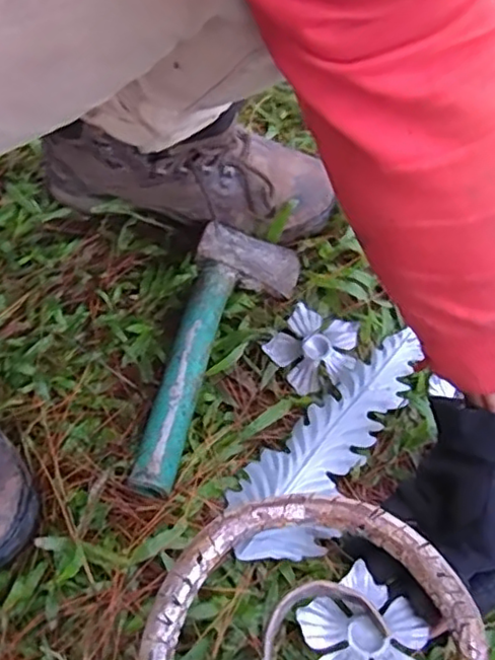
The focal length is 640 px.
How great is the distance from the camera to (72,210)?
2.074ft

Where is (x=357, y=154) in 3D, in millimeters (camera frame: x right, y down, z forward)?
(50, -79, 302)

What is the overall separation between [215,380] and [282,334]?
7.0 centimetres

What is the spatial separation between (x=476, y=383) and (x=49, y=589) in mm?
306

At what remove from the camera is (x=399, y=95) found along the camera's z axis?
0.28 m

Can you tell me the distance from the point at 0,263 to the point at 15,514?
26.1 cm

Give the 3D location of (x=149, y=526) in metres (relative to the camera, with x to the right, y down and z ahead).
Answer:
(-0.070, 0.141, 0.447)

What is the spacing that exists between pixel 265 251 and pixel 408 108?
31.6 centimetres

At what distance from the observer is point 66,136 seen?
1.750 ft

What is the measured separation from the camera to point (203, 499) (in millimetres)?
462

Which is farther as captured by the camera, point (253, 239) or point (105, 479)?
point (253, 239)

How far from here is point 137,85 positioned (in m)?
0.44

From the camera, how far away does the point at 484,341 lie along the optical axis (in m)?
0.34

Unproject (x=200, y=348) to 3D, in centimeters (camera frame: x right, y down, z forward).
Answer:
(-3.8, 1.5, 51.8)

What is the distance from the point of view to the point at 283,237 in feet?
1.98

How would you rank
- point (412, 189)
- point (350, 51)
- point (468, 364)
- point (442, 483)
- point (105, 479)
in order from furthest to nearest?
point (105, 479)
point (442, 483)
point (468, 364)
point (412, 189)
point (350, 51)

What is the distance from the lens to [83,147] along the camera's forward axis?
522 mm

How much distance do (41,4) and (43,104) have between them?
0.239ft

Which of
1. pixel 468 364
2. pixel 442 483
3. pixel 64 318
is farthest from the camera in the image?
pixel 64 318

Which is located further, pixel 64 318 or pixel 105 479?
pixel 64 318

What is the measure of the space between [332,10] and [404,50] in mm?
34

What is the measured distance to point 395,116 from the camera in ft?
0.93

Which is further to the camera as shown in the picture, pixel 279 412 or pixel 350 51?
pixel 279 412
